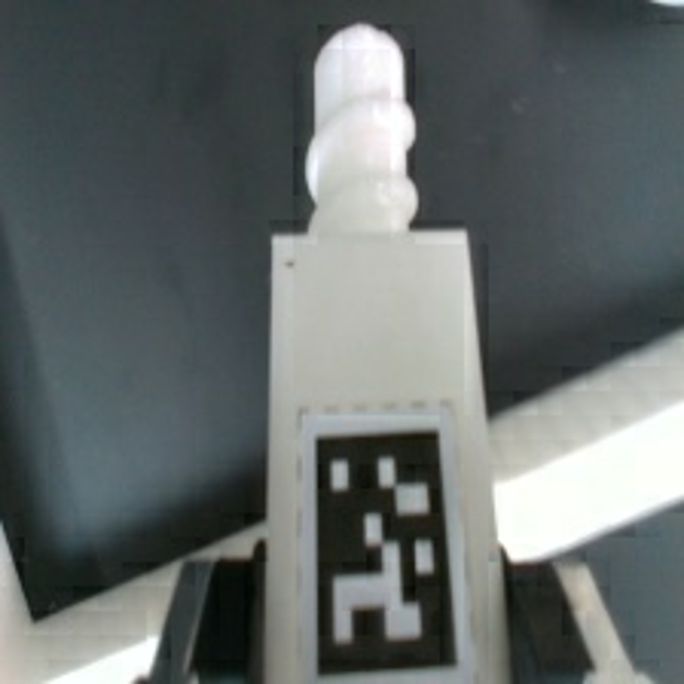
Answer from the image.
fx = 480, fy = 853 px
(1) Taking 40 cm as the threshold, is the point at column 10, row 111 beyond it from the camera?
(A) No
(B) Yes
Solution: (A) No
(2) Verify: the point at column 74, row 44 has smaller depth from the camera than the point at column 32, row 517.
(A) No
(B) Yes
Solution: (B) Yes
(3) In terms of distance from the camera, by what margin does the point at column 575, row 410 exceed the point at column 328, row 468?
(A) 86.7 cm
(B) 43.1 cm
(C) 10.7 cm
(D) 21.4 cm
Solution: (C) 10.7 cm
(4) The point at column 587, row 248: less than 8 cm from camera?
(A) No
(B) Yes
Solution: (A) No
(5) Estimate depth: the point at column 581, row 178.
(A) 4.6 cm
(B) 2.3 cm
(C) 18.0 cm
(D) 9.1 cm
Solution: (C) 18.0 cm
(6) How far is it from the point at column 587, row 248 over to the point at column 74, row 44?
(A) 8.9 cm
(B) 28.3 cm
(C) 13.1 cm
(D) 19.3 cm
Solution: (D) 19.3 cm
